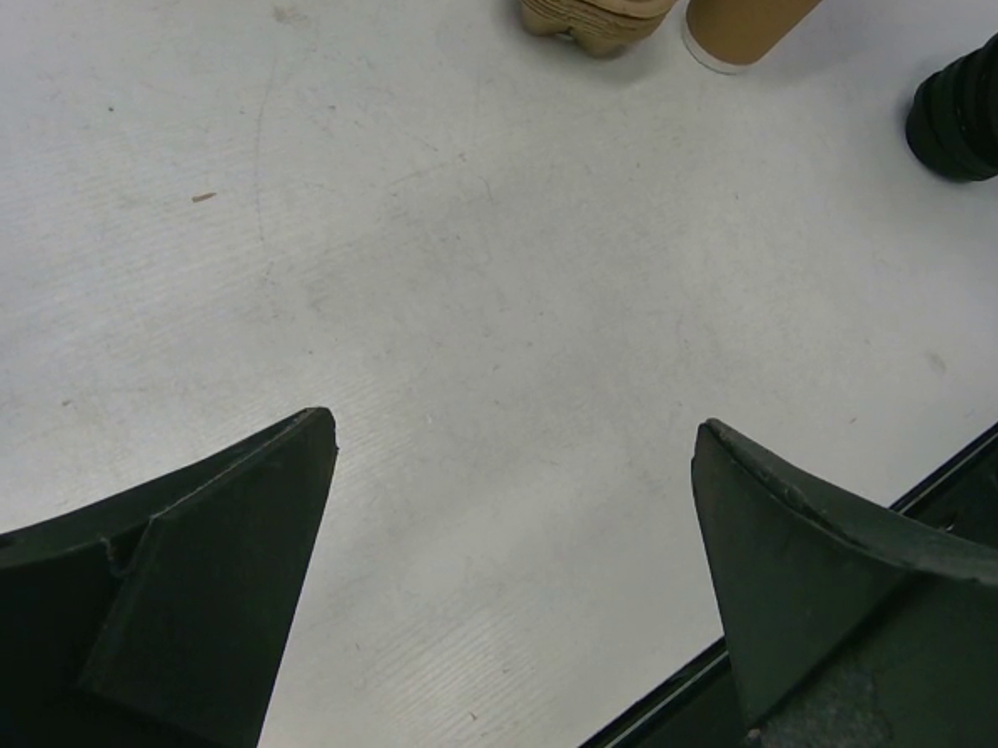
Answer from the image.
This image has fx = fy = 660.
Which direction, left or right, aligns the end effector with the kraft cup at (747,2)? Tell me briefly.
My answer: right.
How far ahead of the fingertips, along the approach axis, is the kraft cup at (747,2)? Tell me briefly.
That'd be 35.3 centimetres.
